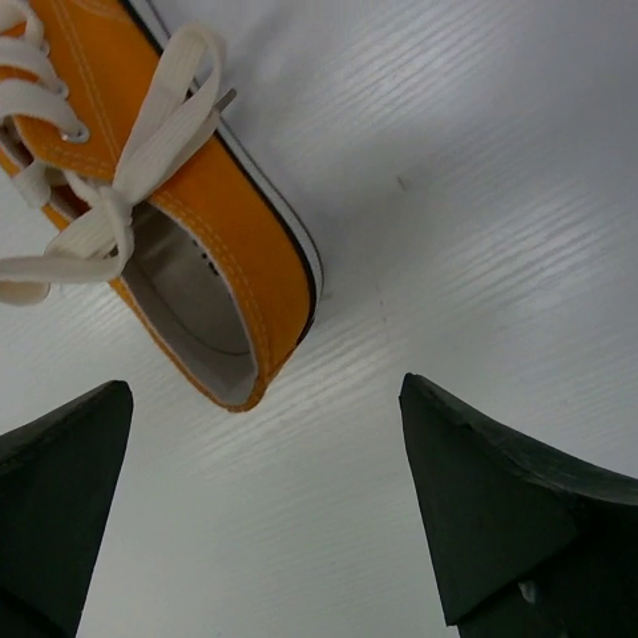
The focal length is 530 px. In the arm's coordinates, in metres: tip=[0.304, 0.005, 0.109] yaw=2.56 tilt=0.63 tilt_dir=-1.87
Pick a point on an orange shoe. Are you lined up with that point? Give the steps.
Orange shoe: at (63, 85)
Where the gripper would land, going straight down: (284, 358)
Gap right in the image: about -0.068 m
Gap up in the image: about 0.087 m
Image right, in the arm's axes = (cos(yaw), sin(yaw)) = (cos(2.56), sin(2.56)) = (-0.836, 0.549)
Image up, in the arm's axes = (-sin(yaw), cos(yaw)) = (-0.549, -0.836)
Move = gap right * image right + gap up * image up = -0.068 * (-0.836, 0.549) + 0.087 * (-0.549, -0.836) = (0.009, -0.110) m
New position = tip + move = (0.304, 0.005) + (0.009, -0.110) = (0.313, -0.105) m
Length of the move = sqrt(0.009^2 + (-0.110)^2) = 0.110 m
Lined up (within 0.02 m)? 0.110 >= 0.02, so no
